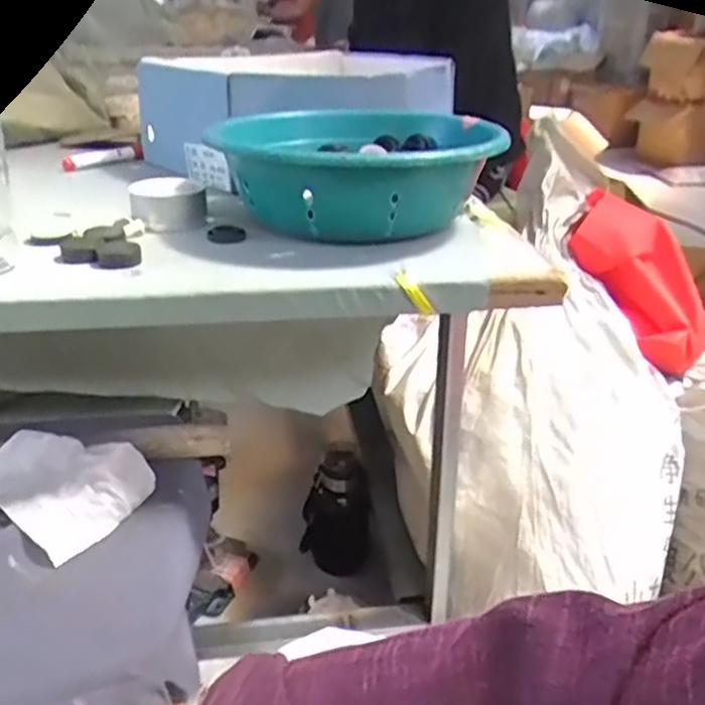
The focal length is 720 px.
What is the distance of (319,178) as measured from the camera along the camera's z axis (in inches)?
22.04

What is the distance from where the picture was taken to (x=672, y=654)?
25.5 centimetres

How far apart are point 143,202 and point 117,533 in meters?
0.29

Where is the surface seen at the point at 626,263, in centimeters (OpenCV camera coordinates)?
(41.1, -13.3, 108.1)

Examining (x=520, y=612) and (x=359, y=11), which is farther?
(x=359, y=11)

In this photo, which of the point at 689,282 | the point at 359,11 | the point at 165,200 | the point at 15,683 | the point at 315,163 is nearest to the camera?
the point at 15,683

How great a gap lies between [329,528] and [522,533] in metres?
0.45

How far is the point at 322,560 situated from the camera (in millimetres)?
1223

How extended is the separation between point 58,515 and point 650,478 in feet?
2.17

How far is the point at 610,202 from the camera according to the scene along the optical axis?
107.1 cm

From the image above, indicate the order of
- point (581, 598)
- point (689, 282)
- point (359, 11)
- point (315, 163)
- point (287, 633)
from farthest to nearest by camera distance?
point (359, 11)
point (689, 282)
point (287, 633)
point (315, 163)
point (581, 598)

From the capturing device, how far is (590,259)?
1.10m

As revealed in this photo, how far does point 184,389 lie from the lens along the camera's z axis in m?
0.72

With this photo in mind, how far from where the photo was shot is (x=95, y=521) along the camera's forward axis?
21.72 inches

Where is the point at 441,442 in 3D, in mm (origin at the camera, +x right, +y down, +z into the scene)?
(102, 104, 830)

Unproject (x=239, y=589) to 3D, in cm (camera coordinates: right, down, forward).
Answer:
(-18.3, 38.3, 116.6)

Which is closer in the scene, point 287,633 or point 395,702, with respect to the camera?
point 395,702

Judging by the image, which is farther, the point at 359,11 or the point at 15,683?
the point at 359,11

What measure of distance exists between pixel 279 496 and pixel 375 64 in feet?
2.50

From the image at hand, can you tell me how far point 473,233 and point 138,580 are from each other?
0.40m

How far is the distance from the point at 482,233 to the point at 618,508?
0.40 meters

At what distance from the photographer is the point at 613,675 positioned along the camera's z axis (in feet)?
0.86

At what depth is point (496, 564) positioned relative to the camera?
2.770 feet
